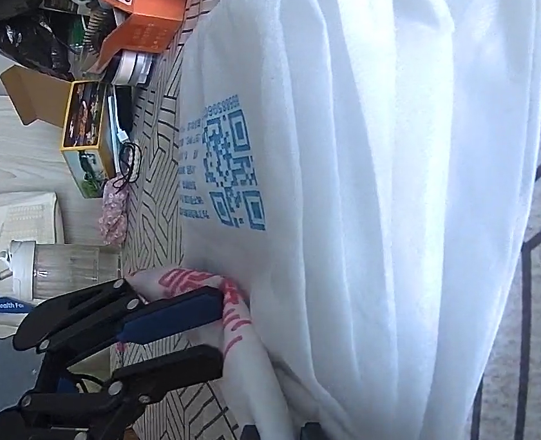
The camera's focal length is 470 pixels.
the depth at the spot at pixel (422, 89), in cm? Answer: Looks like 11.7 cm.
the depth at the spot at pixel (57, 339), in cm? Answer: Looks like 24.3 cm.
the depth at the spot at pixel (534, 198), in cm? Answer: Looks like 10.4 cm.
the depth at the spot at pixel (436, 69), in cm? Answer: Looks like 11.6 cm.
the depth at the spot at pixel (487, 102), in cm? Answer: Looks like 11.5 cm.
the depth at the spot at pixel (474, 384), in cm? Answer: Looks like 11.0 cm.
